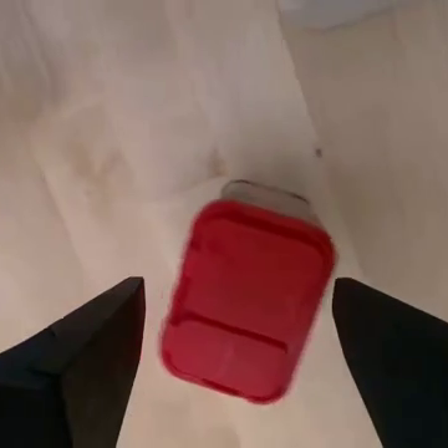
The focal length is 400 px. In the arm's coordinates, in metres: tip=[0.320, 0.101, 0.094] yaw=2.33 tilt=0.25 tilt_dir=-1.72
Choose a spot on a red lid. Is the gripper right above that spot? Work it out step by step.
Red lid: pixel (247, 303)
Where the gripper would land: (247, 279)
Error right in the image ~ 0.000 m
Error up in the image ~ -0.008 m
Image right, in the arm's axes = (cos(yaw), sin(yaw)) = (cos(2.33), sin(2.33)) = (-0.688, 0.725)
Image up, in the arm's axes = (-sin(yaw), cos(yaw)) = (-0.725, -0.688)
Move = error right * image right + error up * image up = 0.000 * (-0.688, 0.725) + (-0.008) * (-0.725, -0.688) = (0.006, 0.006) m
New position = tip + move = (0.320, 0.101) + (0.006, 0.006) = (0.326, 0.107) m
Distance to move = sqrt(0.006**2 + 0.006**2) = 0.008 m
Lined up (within 0.02 m)? 0.008 < 0.02, so yes
